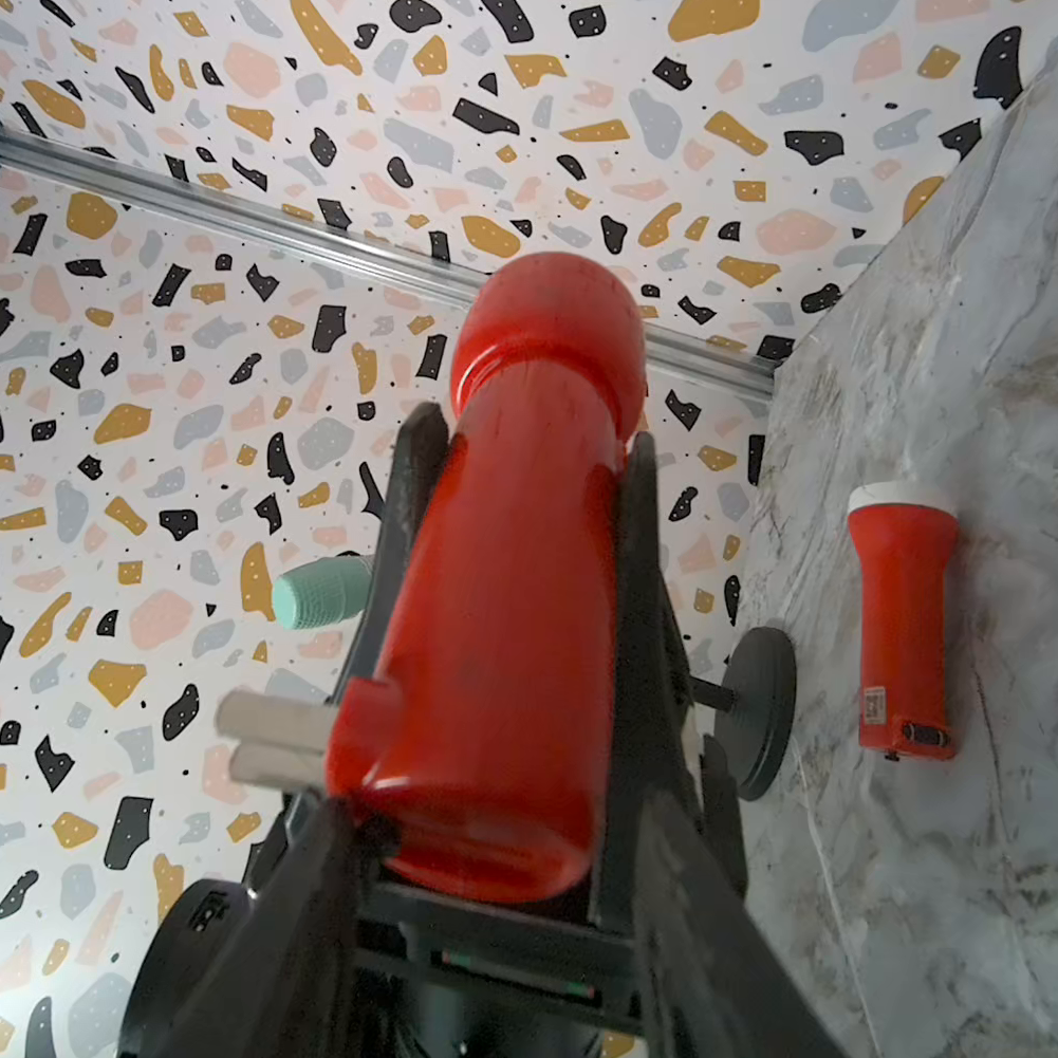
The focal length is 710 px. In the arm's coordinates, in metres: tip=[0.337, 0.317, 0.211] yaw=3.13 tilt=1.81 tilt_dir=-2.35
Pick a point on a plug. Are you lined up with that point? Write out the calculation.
Plug: at (272, 735)
Spot straight below the gripper: (501, 832)
Offset right in the picture ~ -0.001 m
Offset up in the picture ~ 0.004 m
Picture right, in the arm's axes = (cos(yaw), sin(yaw)) = (cos(3.13), sin(3.13)) = (-1.000, 0.012)
Picture up, in the arm's axes = (-sin(yaw), cos(yaw)) = (-0.012, -1.000)
Move = offset right * picture right + offset up * picture up = -0.001 * (-1.000, 0.012) + 0.004 * (-0.012, -1.000) = (0.001, -0.004) m
Target = tip + move = (0.337, 0.317) + (0.001, -0.004) = (0.338, 0.313) m
Length of the move = sqrt(0.001**2 + (-0.004)**2) = 0.004 m
Lined up (within 0.02 m)? 0.004 < 0.02, so yes
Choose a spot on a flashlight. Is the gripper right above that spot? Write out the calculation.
Flashlight: at (507, 564)
Spot straight below the gripper: (501, 832)
Offset right in the picture ~ 0.032 m
Offset up in the picture ~ 0.002 m
Picture right, in the arm's axes = (cos(yaw), sin(yaw)) = (cos(3.13), sin(3.13)) = (-1.000, 0.012)
Picture up, in the arm's axes = (-sin(yaw), cos(yaw)) = (-0.012, -1.000)
Move = offset right * picture right + offset up * picture up = 0.032 * (-1.000, 0.012) + 0.002 * (-0.012, -1.000) = (-0.032, -0.002) m
Target = tip + move = (0.337, 0.317) + (-0.032, -0.002) = (0.305, 0.315) m
Length of the move = sqrt((-0.032)**2 + (-0.002)**2) = 0.032 m
Lined up (within 0.02 m)? 0.032 >= 0.02, so no
